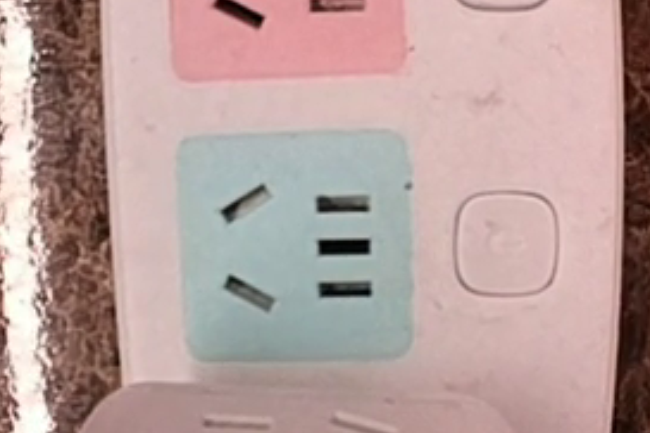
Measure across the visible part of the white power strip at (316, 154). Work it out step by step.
Actual size ≈ 7.6 cm
Endpoints: (110, 154), (620, 154)
Size in pixels = 620 − 110 = 510 px
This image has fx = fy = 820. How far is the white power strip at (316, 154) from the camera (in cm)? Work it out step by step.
Distance = focal length × actual size ÷ size in pixels = 820 × 7.6 ÷ 510 = 12.2 cm
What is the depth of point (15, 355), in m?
0.160
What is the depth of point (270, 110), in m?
0.114
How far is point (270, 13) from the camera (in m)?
0.112
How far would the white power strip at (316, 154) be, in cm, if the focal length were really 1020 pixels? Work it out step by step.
Distance = focal length × actual size ÷ size in pixels = 1020 × 7.6 ÷ 510 = 15.2 cm
